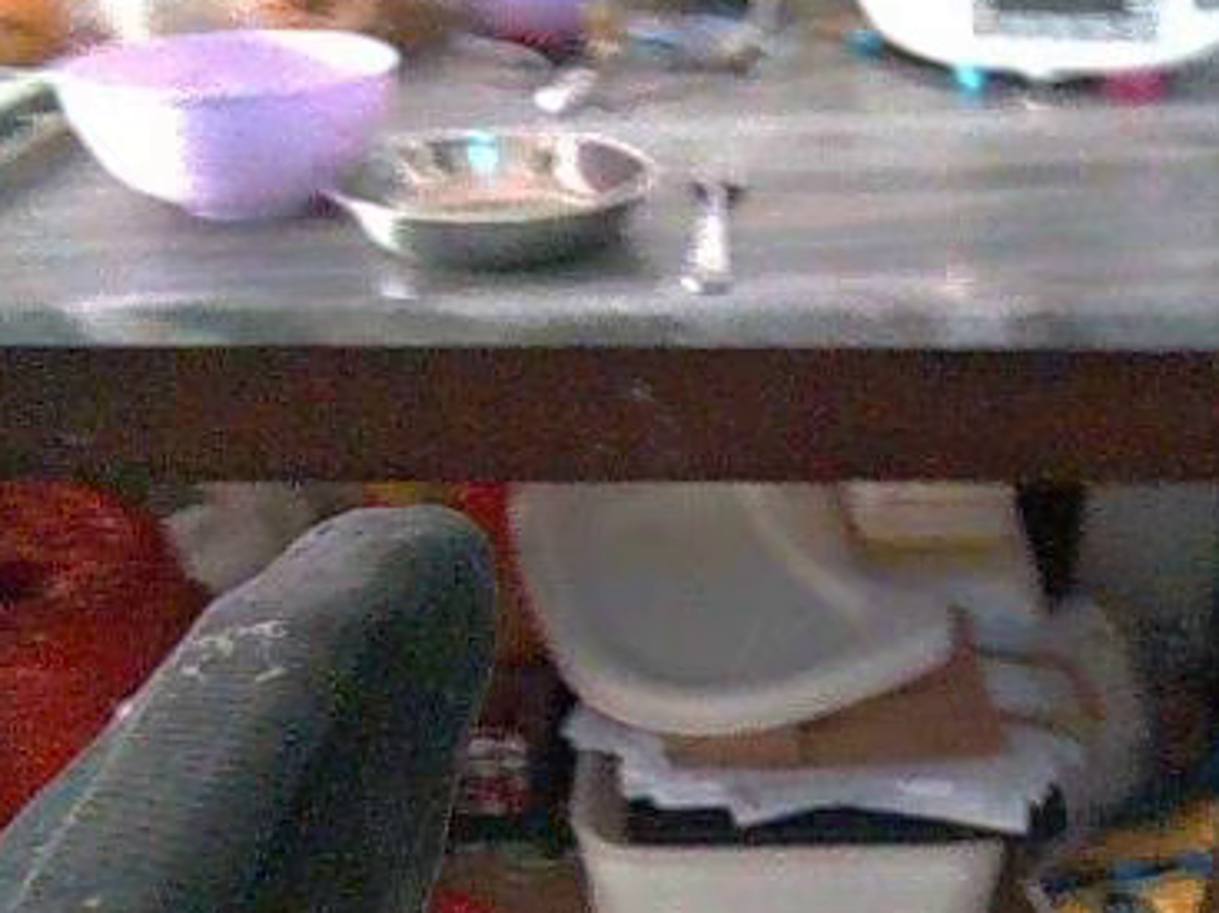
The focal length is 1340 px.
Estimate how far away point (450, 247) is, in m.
0.523
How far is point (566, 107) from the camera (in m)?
0.784
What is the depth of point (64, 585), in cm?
80.1
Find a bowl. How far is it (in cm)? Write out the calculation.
Location: (224, 124)
Endpoints: (71, 124), (376, 124)
Size in pixels = 376 - 71 = 305 px
Real size ~ 12.4 cm
Depth = focal length * real size / size in pixels = 1340 * 12.4 / 305 = 54.5 cm
